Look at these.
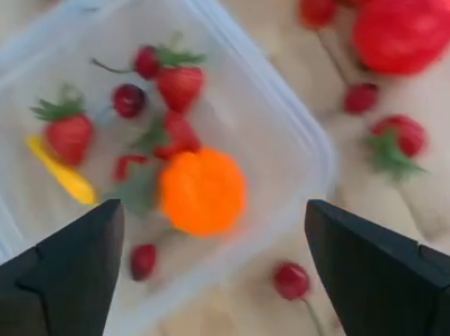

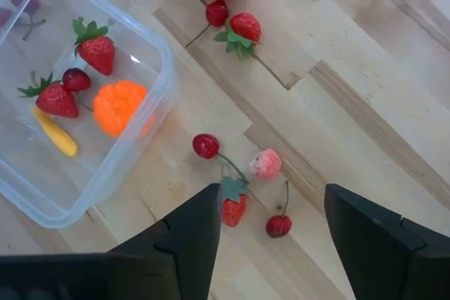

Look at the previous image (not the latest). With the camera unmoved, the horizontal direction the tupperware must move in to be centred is right.
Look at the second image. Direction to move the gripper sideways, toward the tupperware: left.
